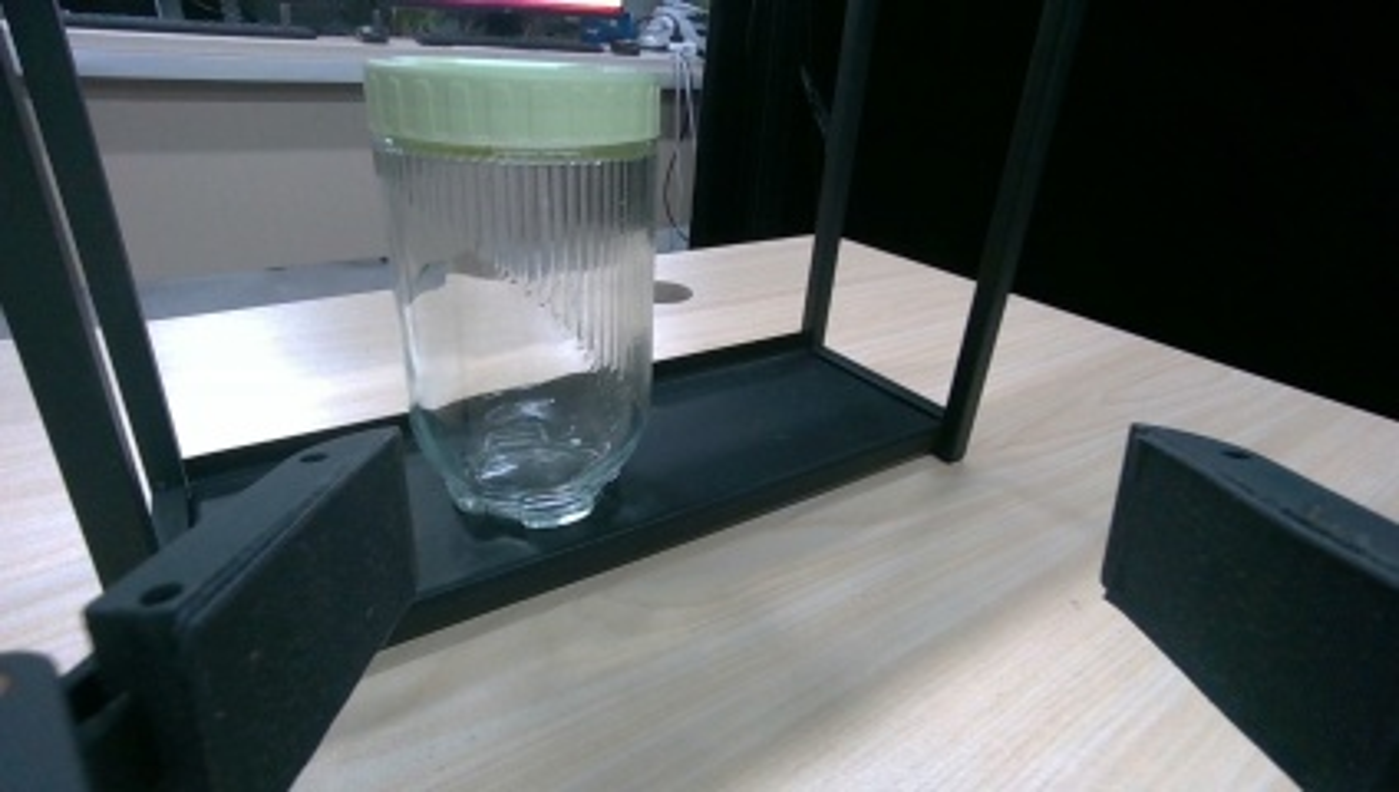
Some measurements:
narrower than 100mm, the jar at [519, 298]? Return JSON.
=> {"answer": true}
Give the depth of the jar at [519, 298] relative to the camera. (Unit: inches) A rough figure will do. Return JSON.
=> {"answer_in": 7}
